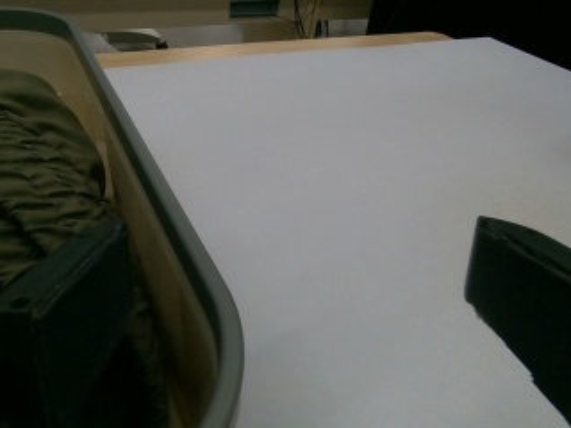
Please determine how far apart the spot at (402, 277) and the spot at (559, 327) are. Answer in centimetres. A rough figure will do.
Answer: Looks like 15 centimetres.
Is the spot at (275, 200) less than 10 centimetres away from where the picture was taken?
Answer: no
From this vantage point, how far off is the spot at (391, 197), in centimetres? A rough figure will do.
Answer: Depth: 28 centimetres.
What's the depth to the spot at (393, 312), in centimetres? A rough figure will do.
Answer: Depth: 21 centimetres.
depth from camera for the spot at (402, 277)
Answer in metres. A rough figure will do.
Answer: The camera is 0.23 metres from the spot at (402, 277).
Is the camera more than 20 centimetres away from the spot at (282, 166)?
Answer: yes
